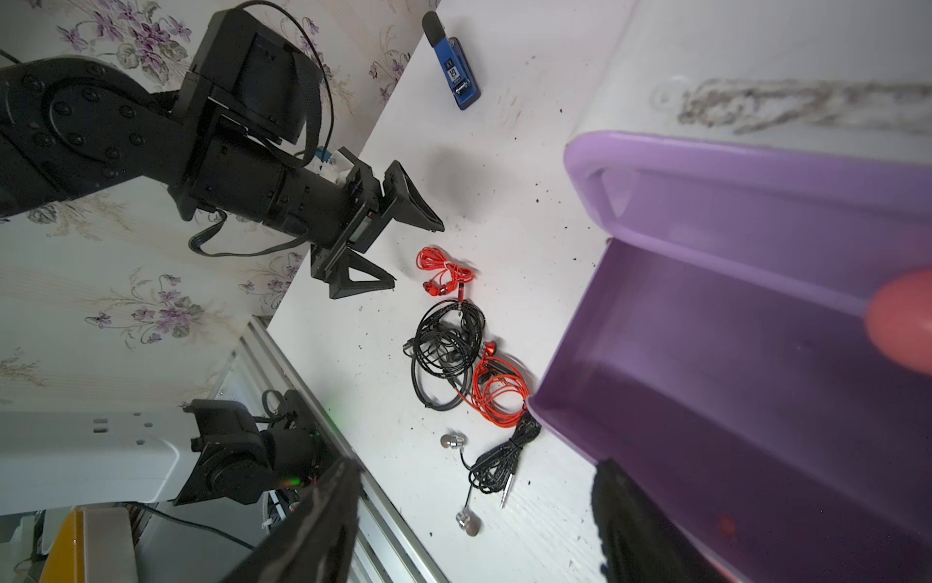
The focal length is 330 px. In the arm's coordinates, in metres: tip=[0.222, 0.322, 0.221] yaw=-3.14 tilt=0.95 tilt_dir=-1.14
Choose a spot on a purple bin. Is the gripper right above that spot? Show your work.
Purple bin: pixel (720, 377)
Where the gripper would land: (603, 446)
Offset right in the picture ≈ 0.078 m
Offset up in the picture ≈ 0.038 m
Picture right, in the arm's axes = (cos(yaw), sin(yaw)) = (cos(-3.14), sin(-3.14)) = (-1.000, -0.002)
Picture up, in the arm's axes = (-sin(yaw), cos(yaw)) = (0.002, -1.000)
Move = offset right × picture right + offset up × picture up = 0.078 × (-1.000, -0.002) + 0.038 × (0.002, -1.000) = (-0.078, -0.038) m
Goal = tip + move = (0.222, 0.322) + (-0.078, -0.038) = (0.144, 0.284) m
Length of the move = √((-0.078)² + (-0.038)²) = 0.087 m
Lined up (within 0.02 m)? 0.087 ≥ 0.02, so no
